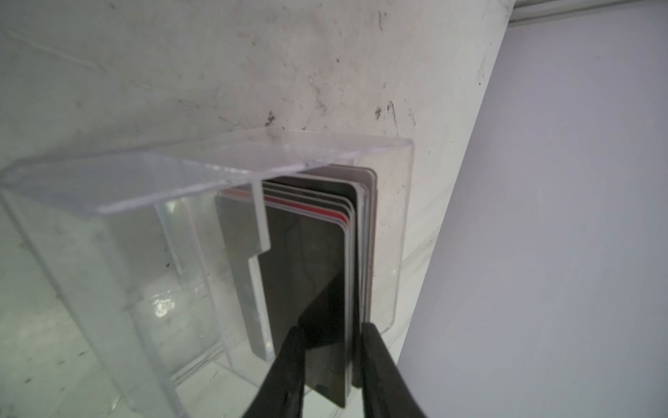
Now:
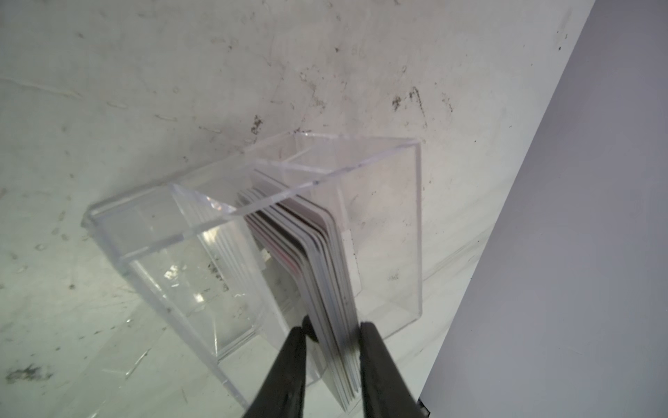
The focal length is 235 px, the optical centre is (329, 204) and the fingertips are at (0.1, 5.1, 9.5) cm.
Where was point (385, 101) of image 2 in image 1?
[370, 111]
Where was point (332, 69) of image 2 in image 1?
[333, 77]
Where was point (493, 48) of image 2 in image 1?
[441, 76]
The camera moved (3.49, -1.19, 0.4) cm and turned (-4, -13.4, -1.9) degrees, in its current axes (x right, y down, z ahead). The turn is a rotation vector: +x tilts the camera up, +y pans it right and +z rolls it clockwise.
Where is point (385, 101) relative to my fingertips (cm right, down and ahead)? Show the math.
Same point in image 1: (370, 111)
Lens distortion: small
Without the rotation = (370, 111) rotated by (4, 13.4, 1.9) degrees = (436, 86)
Shift in x = 436 - 385 = 51 px
Pixels from centre = 436 - 329 = 107 px
Depth = (focal length * move right - pixels from centre * move ahead) / shift = (235 * 3.49 - 107 * 0.4) / 51 = (820.15 - 42.8) / 51 = 777.35 / 51 = 15.2 cm
Right of the camera ≈ 3.6 cm
Down from the camera ≈ -6.2 cm
From the fingertips = (right, down, depth) - fingertips = (3.6, -6.2, 15.2) - (0.1, 5.1, 9.5) = (3.5, -11.3, 5.7) cm
Would closing now pinch that exact spot? no
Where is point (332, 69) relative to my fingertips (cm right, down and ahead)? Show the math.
Same point in image 1: (333, 77)
Lens distortion: small
Without the rotation = (333, 77) rotated by (4, 13.4, 1.9) degrees = (396, 51)
Shift in x = 396 - 332 = 64 px
Pixels from centre = 396 - 329 = 67 px
Depth = (focal length * move right - pixels from centre * move ahead) / shift = (235 * 3.49 - 67 * 0.4) / 64 = (820.15 - 26.8) / 64 = 793.35 / 64 = 12.4 cm
Right of the camera ≈ 0.1 cm
Down from the camera ≈ -6.6 cm
From the fingertips = (right, down, depth) - fingertips = (0.1, -6.6, 12.4) - (0.1, 5.1, 9.5) = (0.0, -11.7, 2.9) cm
Would closing now pinch that exact spot? no
